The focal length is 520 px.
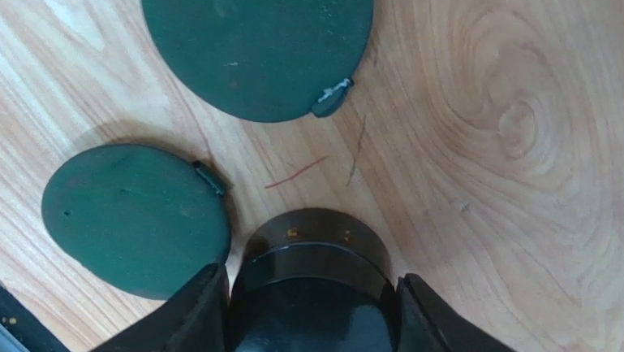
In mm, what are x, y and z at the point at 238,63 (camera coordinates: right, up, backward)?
(-17, 26, -126)

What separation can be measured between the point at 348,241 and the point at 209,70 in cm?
5.5

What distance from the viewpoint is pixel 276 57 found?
124 mm

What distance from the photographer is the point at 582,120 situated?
0.435ft

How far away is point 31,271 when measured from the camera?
169 millimetres

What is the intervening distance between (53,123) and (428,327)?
112mm

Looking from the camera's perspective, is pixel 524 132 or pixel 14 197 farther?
pixel 14 197

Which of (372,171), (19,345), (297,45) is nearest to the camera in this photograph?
(297,45)

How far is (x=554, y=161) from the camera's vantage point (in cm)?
13.8

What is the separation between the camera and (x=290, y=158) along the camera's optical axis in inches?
5.65

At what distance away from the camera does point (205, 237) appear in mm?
148

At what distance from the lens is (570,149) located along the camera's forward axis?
136 mm

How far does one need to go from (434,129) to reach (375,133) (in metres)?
0.015

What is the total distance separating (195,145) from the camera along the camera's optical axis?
14.4 centimetres

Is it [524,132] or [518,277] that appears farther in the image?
[518,277]

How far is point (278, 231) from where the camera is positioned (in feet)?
0.462

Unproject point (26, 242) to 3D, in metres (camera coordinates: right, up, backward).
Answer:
(-0.090, -0.021, -0.163)

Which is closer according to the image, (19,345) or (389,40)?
(389,40)

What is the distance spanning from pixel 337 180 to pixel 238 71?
40 mm

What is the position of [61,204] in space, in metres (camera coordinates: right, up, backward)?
(-0.068, -0.008, -0.143)

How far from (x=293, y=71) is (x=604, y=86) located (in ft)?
0.248

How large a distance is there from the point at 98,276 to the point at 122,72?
2.45 inches

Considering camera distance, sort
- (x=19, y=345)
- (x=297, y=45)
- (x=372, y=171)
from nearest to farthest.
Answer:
(x=297, y=45) < (x=372, y=171) < (x=19, y=345)
